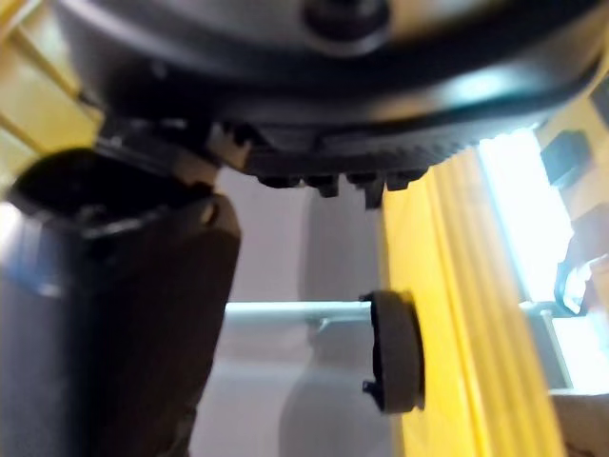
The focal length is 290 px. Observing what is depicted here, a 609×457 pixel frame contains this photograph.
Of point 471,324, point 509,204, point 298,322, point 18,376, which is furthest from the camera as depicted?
point 298,322

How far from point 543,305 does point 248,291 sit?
630 mm

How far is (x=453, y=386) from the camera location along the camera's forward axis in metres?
0.18

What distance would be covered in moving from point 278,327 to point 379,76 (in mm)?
715

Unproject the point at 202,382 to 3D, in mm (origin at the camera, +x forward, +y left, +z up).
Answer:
(93, 36, -48)

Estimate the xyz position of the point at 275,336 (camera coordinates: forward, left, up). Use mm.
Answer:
(699, 91, -248)

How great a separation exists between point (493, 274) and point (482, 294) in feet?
0.05

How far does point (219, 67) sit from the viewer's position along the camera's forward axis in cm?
4.7

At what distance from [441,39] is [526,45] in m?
0.01

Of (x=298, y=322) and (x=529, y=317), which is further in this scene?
(x=298, y=322)

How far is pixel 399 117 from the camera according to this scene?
0.05 meters

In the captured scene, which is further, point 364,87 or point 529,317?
point 529,317

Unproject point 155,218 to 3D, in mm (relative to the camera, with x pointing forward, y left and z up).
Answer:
(52, 29, 3)

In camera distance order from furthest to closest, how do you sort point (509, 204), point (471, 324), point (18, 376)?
point (509, 204) → point (471, 324) → point (18, 376)

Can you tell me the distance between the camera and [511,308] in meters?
0.17

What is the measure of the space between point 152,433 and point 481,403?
157mm

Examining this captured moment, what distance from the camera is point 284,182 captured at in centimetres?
10.0

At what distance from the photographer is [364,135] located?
5.9cm

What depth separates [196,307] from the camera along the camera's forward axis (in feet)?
0.24

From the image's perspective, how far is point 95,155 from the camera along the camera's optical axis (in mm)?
56

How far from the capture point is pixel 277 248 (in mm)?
831

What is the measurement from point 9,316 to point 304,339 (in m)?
0.70

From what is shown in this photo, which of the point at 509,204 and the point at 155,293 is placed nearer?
the point at 155,293
